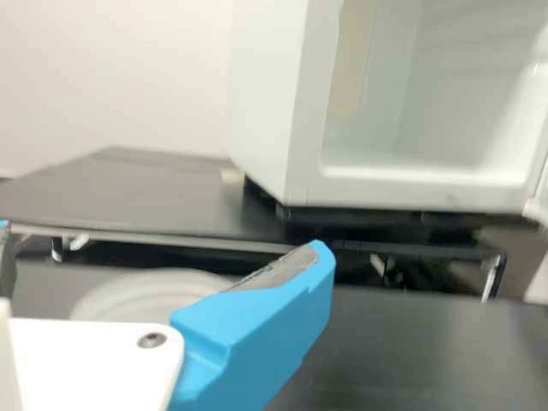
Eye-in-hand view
distance camera to the spot at pixel x=491, y=124	0.485 m
the spot at pixel x=292, y=163 distance to camera	0.363 m
the spot at pixel x=441, y=156 z distance from camera	0.585 m
true distance the spot at pixel x=441, y=156 to the spot at pixel x=385, y=346	0.433 m
